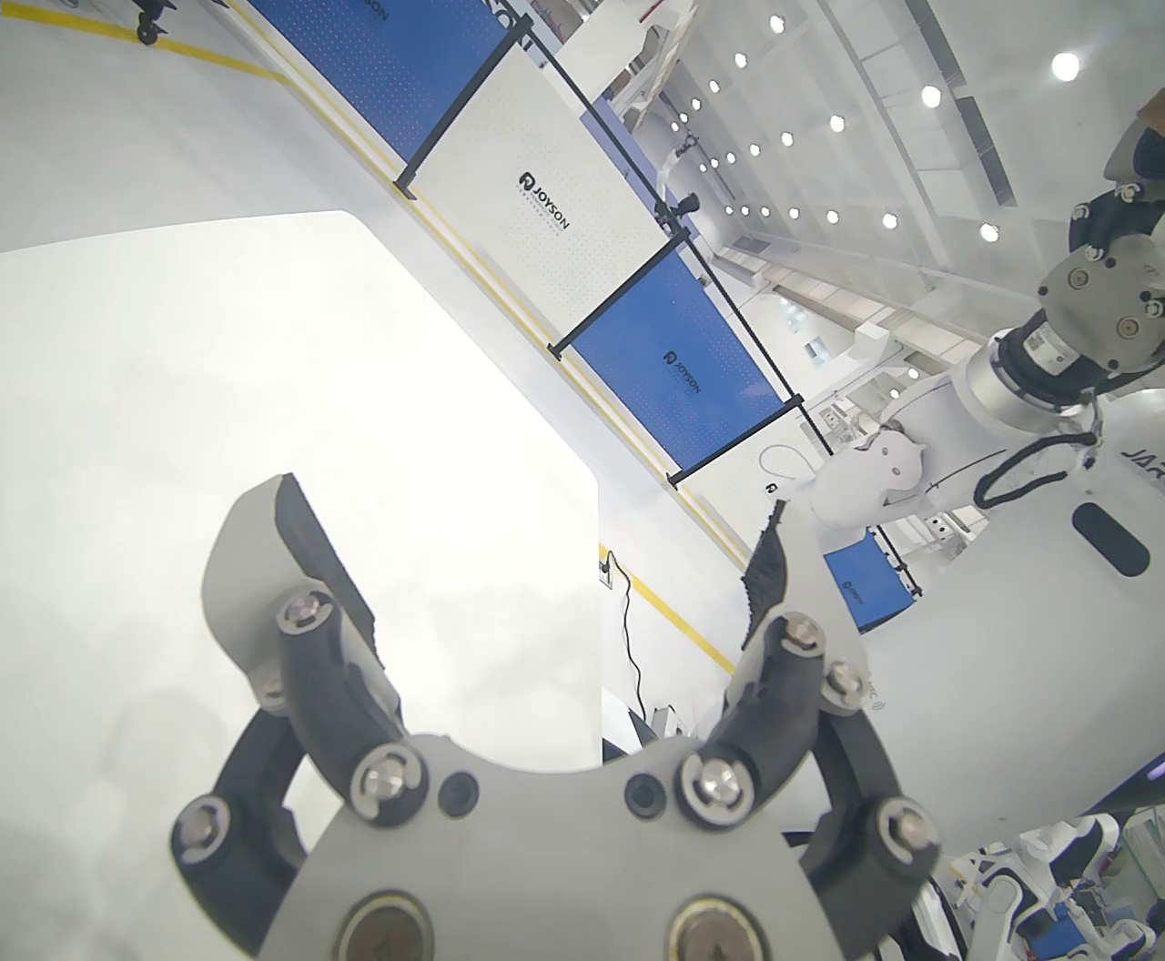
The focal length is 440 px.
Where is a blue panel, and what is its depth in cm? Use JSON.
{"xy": [639, 347], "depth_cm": 306.7}
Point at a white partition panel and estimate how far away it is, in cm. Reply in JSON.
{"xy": [510, 165], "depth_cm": 253.5}
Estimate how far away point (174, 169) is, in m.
1.289
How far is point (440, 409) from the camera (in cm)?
54.0
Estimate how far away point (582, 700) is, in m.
0.452
